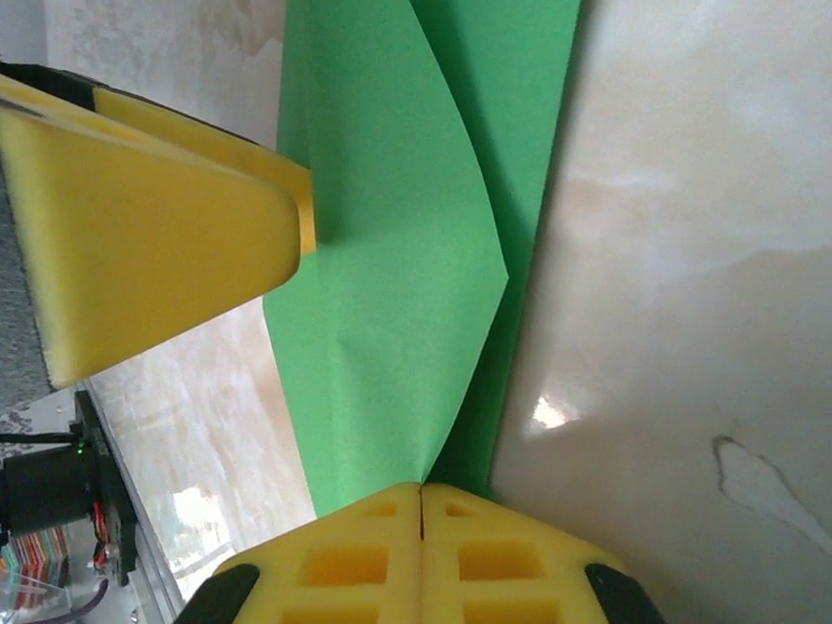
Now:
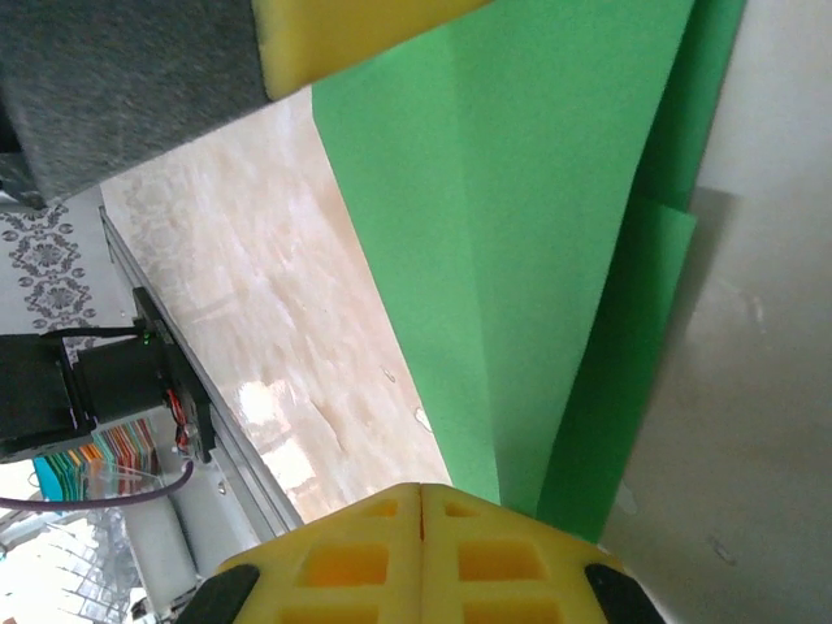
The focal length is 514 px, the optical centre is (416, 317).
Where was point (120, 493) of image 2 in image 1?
[17, 608]
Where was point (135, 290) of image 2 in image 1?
[78, 393]
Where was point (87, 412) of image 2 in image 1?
[2, 524]
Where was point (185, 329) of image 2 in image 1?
[122, 440]
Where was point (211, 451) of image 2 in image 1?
[129, 574]
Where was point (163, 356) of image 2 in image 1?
[94, 468]
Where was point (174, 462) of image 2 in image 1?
[87, 577]
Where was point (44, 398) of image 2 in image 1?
out of view
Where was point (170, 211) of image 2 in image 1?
hidden
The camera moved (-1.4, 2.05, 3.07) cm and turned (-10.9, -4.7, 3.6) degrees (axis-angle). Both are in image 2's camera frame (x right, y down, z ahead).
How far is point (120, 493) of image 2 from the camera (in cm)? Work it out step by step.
Match in image 1: (17, 608)
Lens distortion: small
Without the rotation = (17, 608) rotated by (10.9, 4.7, -3.6) degrees = (123, 498)
Parallax in y = 498 - 493 = 5 px, too small to triangulate
Estimated depth ≈ 77.3 cm
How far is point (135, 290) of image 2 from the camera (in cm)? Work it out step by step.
Match in image 1: (78, 393)
Lens distortion: small
Without the rotation = (78, 393) rotated by (10.9, 4.7, -3.6) degrees = (141, 312)
Parallax in y = 312 - 290 = 22 px
Pixels from centre = 312 - 317 = -5 px
Depth = (focal length × move down - pixels from centre × move ahead) / parallax = (514 × 2.05 - (-5) × 3.07) / 22 = (1053.7 - (-15.35)) / 22 = 1069.05 / 22 = 48.6 cm
